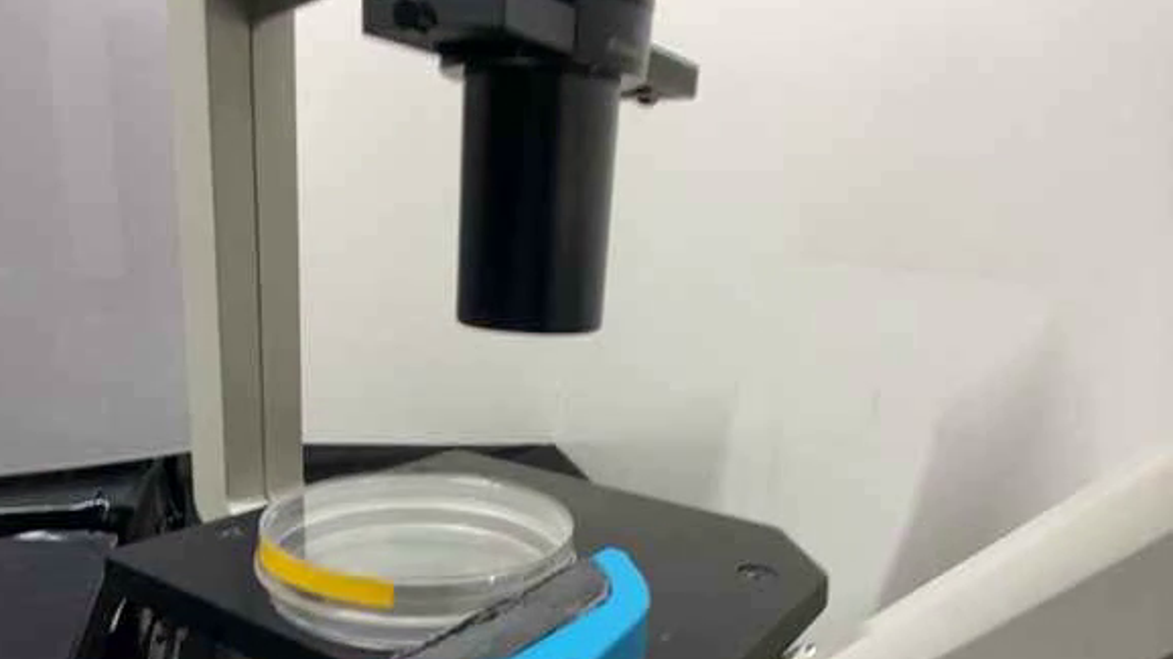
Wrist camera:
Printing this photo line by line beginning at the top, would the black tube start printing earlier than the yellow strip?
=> Yes.
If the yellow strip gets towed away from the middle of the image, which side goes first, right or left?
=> Left.
